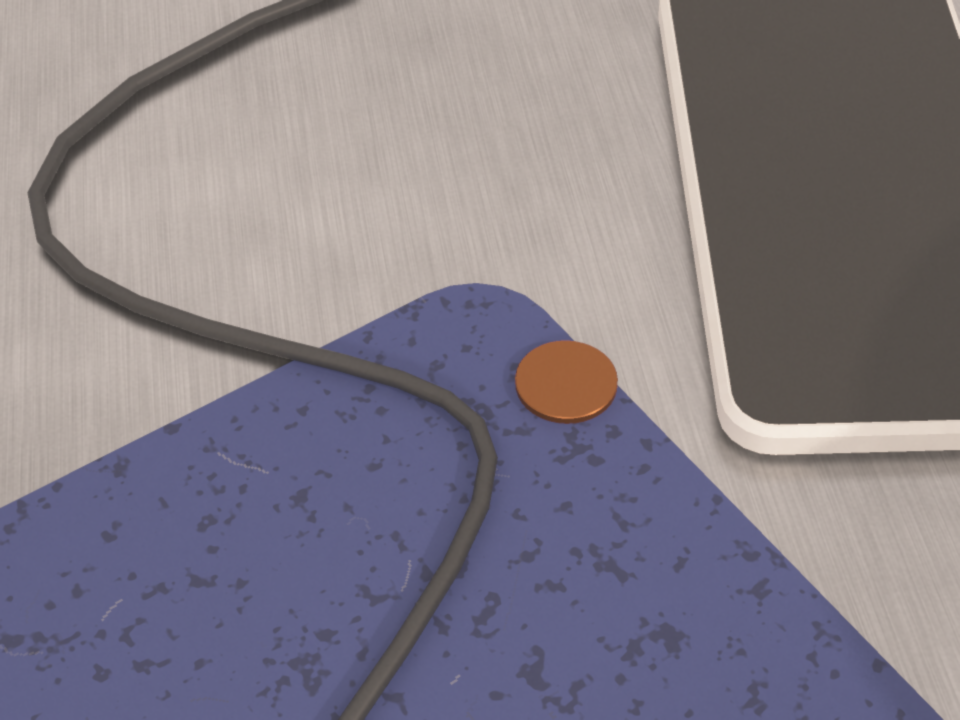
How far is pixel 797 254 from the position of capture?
1.094 feet

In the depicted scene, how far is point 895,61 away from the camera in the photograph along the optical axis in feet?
1.224

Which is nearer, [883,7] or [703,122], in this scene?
[703,122]

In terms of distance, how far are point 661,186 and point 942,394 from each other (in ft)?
0.270

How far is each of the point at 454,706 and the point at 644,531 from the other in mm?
49

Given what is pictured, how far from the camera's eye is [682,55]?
1.233 ft

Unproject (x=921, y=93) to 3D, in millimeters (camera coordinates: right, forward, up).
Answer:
(98, 366, 59)

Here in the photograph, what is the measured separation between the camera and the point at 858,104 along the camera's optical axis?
364mm

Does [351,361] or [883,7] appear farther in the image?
[883,7]

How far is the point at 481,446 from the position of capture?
308 mm

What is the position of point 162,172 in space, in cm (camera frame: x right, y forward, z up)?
(-7.1, 36.5, 4.2)

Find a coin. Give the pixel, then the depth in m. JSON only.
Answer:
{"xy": [566, 382], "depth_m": 0.320}

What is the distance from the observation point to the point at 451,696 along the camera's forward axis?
27.7cm

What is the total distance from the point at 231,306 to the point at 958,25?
7.14 inches

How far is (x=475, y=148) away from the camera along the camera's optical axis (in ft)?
1.209

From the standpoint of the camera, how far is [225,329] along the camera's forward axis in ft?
1.077

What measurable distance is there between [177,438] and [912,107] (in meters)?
0.176

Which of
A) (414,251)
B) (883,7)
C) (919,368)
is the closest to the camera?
(919,368)
